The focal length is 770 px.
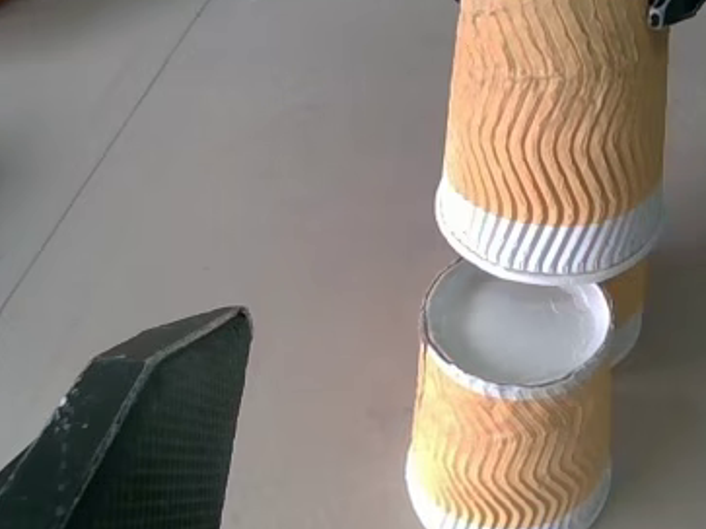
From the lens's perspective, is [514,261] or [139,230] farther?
[139,230]

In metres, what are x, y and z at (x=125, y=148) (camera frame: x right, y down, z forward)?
(-0.113, -0.058, 0.403)

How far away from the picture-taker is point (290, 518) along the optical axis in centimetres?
25.2

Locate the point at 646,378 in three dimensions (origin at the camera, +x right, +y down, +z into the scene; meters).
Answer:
(0.106, 0.041, 0.267)

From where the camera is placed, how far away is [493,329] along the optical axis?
0.198m

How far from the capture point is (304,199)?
0.359 metres

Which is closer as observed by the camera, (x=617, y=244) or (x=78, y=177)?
(x=617, y=244)

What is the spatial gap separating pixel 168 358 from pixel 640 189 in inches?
5.98

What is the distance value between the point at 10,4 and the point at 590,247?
457 mm

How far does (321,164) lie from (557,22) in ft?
0.691

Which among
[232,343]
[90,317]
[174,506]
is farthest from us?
[90,317]

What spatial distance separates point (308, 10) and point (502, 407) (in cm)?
35.0

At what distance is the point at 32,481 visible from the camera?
0.216 ft

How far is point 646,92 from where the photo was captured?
0.607ft

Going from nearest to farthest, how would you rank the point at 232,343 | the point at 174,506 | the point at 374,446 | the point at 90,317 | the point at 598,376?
the point at 174,506
the point at 232,343
the point at 598,376
the point at 374,446
the point at 90,317

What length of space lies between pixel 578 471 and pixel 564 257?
64 mm

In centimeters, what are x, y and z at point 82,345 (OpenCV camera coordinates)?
(-10.7, 3.2, 31.8)

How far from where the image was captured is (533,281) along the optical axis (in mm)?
200

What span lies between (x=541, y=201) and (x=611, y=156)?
0.068 ft

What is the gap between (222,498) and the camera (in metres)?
0.092

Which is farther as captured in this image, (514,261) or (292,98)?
(292,98)

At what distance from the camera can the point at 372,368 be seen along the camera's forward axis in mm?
288

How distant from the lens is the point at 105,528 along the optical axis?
6.6cm
